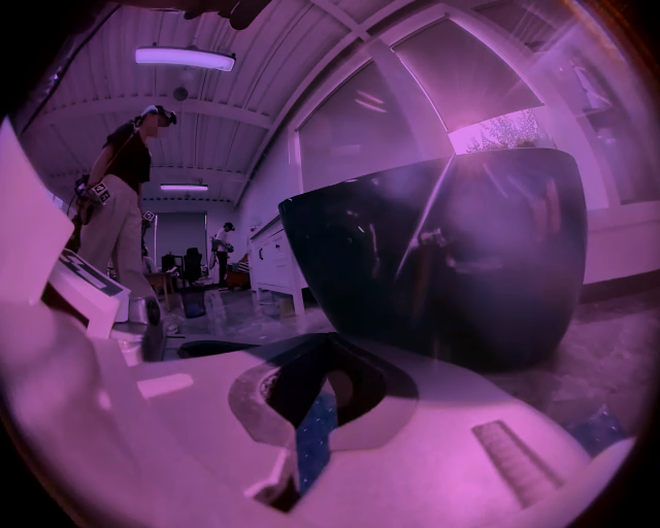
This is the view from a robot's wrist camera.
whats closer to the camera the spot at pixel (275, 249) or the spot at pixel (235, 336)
The spot at pixel (235, 336).
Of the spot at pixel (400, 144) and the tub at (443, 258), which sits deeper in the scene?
The spot at pixel (400, 144).
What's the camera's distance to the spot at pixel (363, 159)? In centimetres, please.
About 126.7 centimetres.
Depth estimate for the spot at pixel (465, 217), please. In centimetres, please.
About 25.2 centimetres.
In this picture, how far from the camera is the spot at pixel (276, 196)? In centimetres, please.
About 228.9 centimetres.
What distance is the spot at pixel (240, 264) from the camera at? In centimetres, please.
About 279.5 centimetres.
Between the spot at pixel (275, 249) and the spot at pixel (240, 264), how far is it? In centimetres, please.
About 202.6 centimetres.
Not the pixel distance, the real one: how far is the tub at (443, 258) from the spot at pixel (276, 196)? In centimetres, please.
About 248.4 centimetres.
